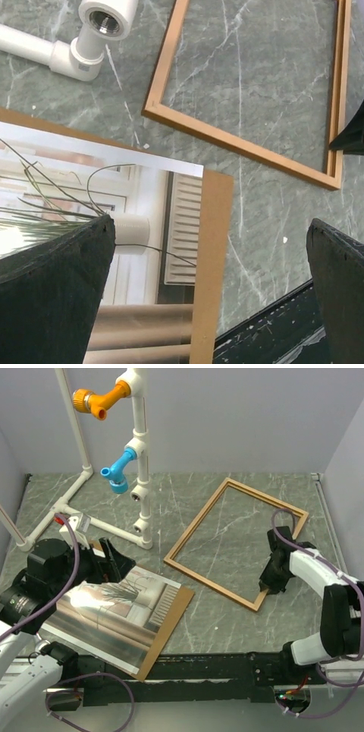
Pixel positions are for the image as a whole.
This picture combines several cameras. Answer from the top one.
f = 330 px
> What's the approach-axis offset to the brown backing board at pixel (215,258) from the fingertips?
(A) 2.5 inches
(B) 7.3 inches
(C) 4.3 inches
(C)
